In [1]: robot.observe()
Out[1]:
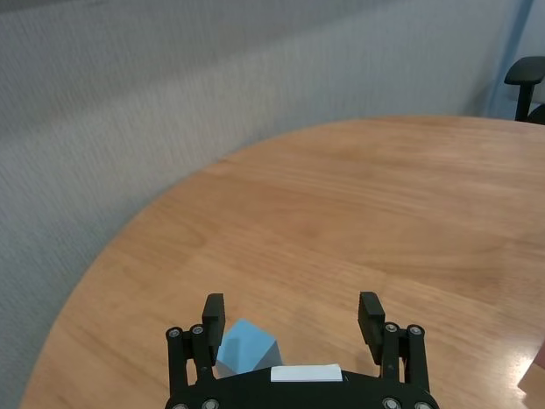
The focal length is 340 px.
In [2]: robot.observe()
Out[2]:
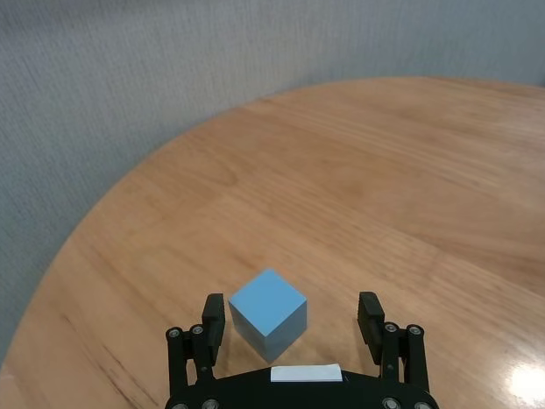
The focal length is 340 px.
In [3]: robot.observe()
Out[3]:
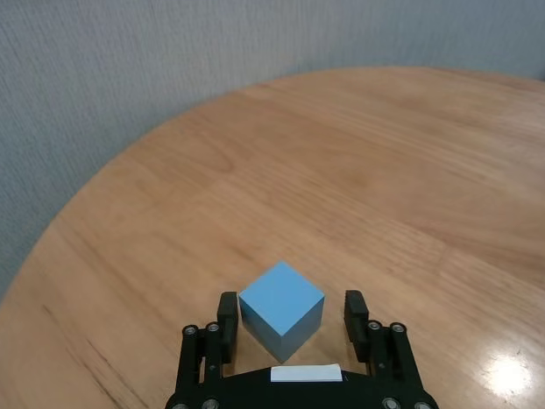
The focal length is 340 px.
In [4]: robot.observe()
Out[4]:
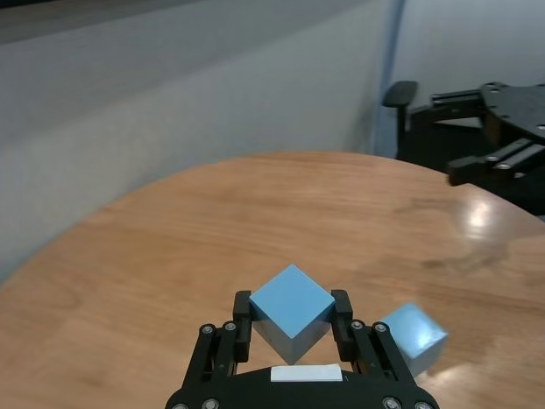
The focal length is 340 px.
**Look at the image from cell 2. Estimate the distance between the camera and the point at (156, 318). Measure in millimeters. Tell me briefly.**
207 mm.

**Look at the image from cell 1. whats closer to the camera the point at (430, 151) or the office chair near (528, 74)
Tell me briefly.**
The point at (430, 151), by the look of it.

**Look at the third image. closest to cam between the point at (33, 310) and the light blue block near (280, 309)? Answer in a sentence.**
It's the light blue block near (280, 309).

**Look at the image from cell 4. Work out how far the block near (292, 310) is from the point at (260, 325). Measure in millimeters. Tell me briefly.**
Somewhere around 23 mm.

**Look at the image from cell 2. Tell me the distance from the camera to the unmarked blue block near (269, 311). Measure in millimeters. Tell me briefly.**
Somewhere near 172 mm.

